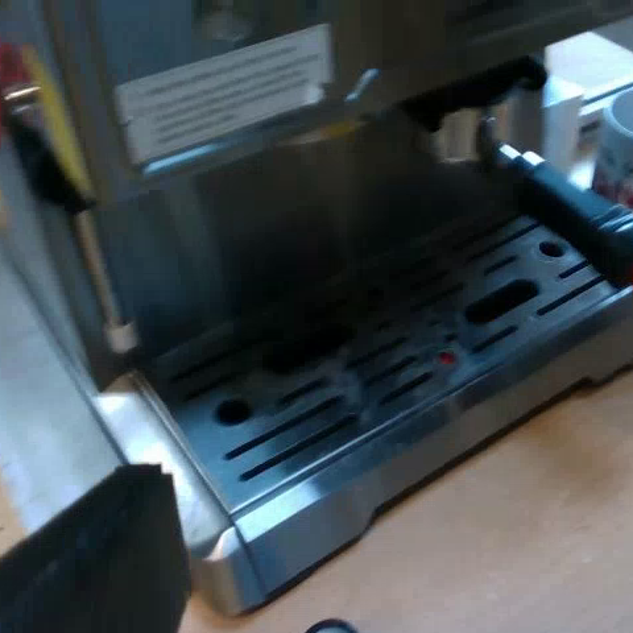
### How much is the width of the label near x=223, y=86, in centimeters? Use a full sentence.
To grasp the label near x=223, y=86, the gripper must open about 2.4 cm.

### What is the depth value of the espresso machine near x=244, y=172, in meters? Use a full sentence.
The espresso machine near x=244, y=172 is at a depth of 0.403 m.

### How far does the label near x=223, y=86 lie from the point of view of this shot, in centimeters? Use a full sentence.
The camera is separated from the label near x=223, y=86 by 24.3 cm.

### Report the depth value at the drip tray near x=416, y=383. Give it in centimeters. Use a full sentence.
The drip tray near x=416, y=383 has a depth from the camera of 42.4 cm.

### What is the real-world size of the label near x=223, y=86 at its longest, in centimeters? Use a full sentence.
The real-world length of the label near x=223, y=86 comes to approximately 7.0 cm.

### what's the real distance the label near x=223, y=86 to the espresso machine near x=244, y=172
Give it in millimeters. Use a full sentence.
The actual distance between the label near x=223, y=86 and the espresso machine near x=244, y=172 is close to 163 mm.

